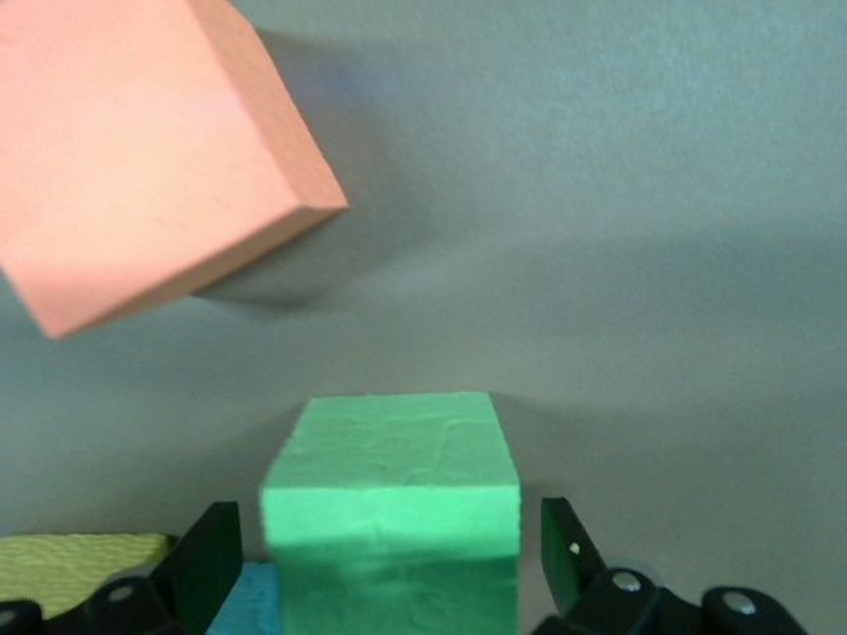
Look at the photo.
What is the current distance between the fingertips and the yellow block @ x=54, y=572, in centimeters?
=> 11.3 centimeters.
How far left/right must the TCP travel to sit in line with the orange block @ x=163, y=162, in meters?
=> Left 0.041 meters.
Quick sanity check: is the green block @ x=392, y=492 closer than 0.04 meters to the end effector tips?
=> No.
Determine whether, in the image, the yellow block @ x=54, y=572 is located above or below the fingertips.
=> Below.
